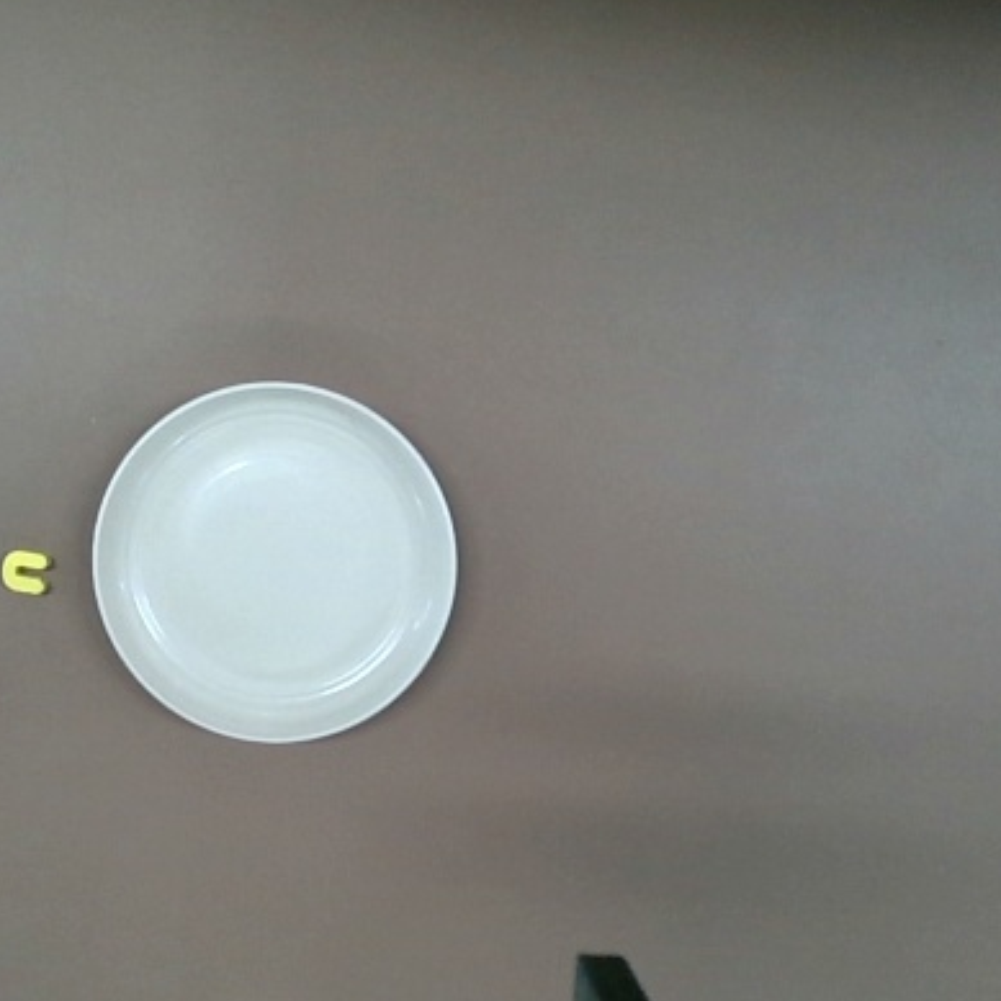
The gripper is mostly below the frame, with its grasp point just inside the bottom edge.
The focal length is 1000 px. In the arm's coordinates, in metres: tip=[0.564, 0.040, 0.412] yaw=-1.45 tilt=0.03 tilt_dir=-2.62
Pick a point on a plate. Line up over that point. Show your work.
Plate: pixel (274, 539)
Spot straight below the gripper: (320, 613)
Gap right in the image ≈ -0.026 m
Gap up in the image ≈ 0.042 m
Image right, in the arm's axes = (cos(yaw), sin(yaw)) = (cos(-1.45), sin(-1.45)) = (0.121, -0.993)
Image up, in the arm's axes = (-sin(yaw), cos(yaw)) = (0.993, 0.121)
Move = gap right × image right + gap up × image up = -0.026 × (0.121, -0.993) + 0.042 × (0.993, 0.121) = (0.039, 0.031) m
Target = tip + move = (0.564, 0.040) + (0.039, 0.031) = (0.603, 0.071) m
Distance to move = √(0.039² + 0.031²) = 0.050 m
Lined up before the move (within 0.02 m)? 0.050 ≥ 0.02, so no
